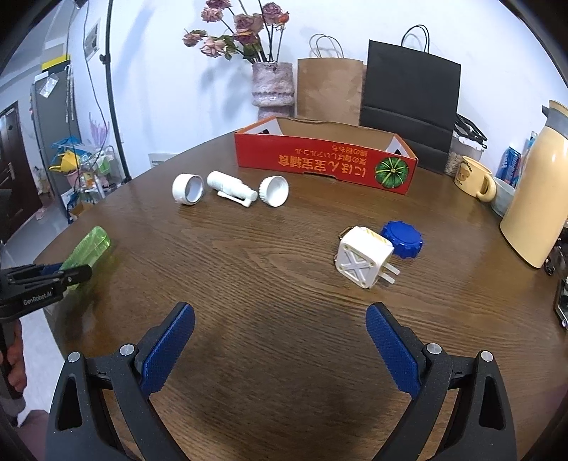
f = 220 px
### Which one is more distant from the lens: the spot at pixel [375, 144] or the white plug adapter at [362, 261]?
The more distant is the spot at pixel [375, 144].

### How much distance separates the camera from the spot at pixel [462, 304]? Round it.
Roughly 0.16 metres.

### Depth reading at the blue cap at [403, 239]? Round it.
Around 0.21 metres.

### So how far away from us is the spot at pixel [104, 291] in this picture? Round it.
0.17 metres from the camera.

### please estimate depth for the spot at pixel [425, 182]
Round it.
Its depth is about 0.39 metres.

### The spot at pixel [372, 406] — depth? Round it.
0.11 metres or so.

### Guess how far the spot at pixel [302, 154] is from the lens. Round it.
0.34 metres or so.

